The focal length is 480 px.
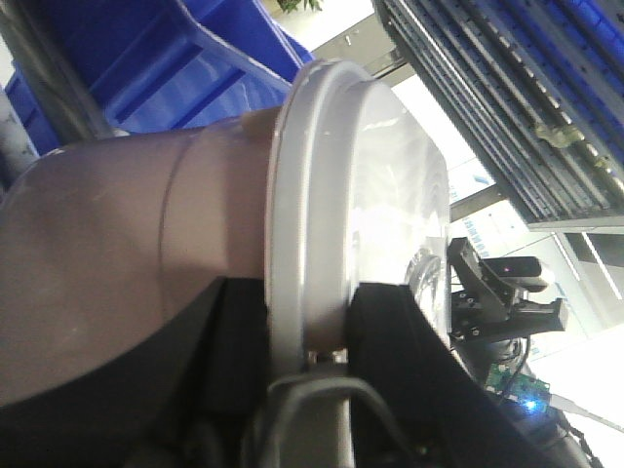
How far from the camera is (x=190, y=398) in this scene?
0.256 feet

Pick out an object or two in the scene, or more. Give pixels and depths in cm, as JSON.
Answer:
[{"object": "lid", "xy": [370, 195], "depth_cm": 12.8}]

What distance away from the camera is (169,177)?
15.5 cm

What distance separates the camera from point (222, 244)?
0.134 metres

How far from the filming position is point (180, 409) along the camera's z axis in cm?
7.3

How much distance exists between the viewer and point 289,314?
0.343ft

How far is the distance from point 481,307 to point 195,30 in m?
0.378

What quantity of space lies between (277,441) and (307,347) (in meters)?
0.022

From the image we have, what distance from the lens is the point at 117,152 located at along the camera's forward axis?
17.6 cm

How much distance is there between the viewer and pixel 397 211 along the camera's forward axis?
0.147m

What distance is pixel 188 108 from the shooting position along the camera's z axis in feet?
1.999

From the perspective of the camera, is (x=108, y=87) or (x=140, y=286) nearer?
(x=140, y=286)

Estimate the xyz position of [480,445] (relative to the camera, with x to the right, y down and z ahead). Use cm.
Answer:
(2.5, 3.2, 6.7)

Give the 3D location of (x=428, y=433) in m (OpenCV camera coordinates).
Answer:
(0.019, 0.032, 0.070)

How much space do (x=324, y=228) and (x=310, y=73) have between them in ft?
0.142

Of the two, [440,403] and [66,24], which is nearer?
[440,403]

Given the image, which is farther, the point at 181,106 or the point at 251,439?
the point at 181,106
